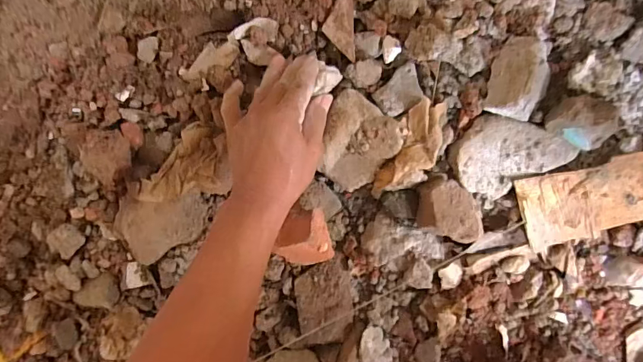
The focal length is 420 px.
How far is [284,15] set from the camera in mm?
416

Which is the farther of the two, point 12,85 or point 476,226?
point 12,85

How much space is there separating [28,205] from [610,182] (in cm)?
59.3

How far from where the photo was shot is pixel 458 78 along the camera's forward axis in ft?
1.341

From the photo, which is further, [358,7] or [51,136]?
[51,136]

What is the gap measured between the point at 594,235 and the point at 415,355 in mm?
210

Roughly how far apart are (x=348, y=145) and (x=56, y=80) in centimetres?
32.3

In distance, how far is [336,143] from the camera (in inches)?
15.64

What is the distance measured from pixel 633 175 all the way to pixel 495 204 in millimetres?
126

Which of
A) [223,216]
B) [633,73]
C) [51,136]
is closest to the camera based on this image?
[223,216]

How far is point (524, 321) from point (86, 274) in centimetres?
45.7

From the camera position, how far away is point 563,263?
392 millimetres

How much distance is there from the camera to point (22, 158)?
474mm

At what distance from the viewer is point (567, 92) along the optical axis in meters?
0.390

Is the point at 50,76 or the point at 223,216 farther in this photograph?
the point at 50,76

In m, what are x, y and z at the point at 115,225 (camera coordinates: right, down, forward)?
(-0.215, 0.046, 0.459)

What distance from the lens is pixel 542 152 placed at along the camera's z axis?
1.272ft

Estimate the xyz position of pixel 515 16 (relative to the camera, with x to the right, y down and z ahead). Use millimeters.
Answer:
(187, -158, 389)

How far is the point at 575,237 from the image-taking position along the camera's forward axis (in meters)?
0.390

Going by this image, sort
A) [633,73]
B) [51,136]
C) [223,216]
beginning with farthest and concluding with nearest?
1. [51,136]
2. [633,73]
3. [223,216]

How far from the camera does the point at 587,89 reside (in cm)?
37.8

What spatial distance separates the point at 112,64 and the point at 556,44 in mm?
444

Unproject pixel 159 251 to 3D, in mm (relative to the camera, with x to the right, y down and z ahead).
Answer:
(-168, 73, 454)
